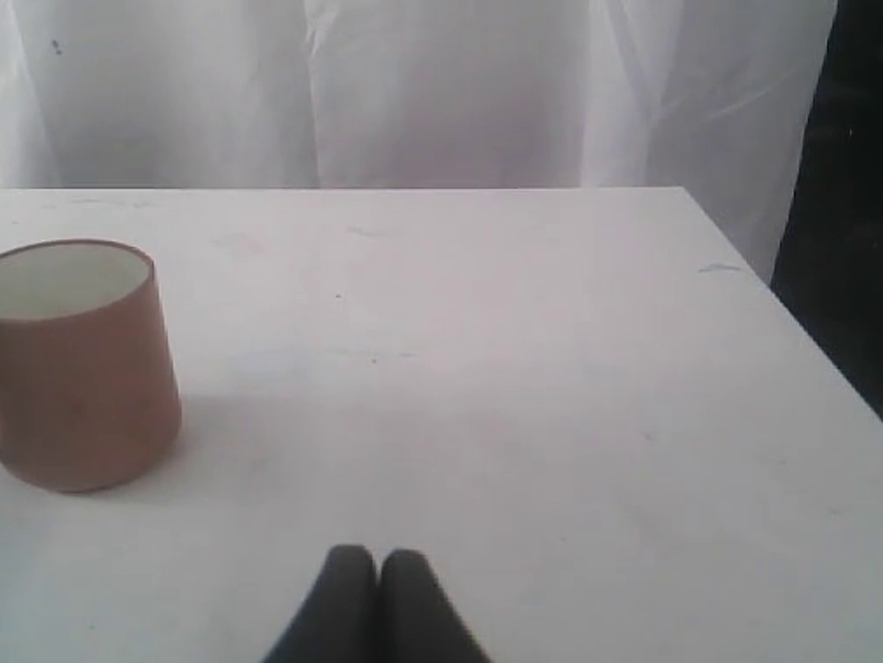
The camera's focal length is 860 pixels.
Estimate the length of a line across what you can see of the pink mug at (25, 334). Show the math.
Physical size ≈ 11.0 cm
Endpoints: (9, 250), (55, 489)
Apparent size = √((55 - 9)² + (489 - 250)²) = 243 px
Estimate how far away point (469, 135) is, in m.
0.788
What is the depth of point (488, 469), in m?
0.405
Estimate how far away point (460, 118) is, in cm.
78.0
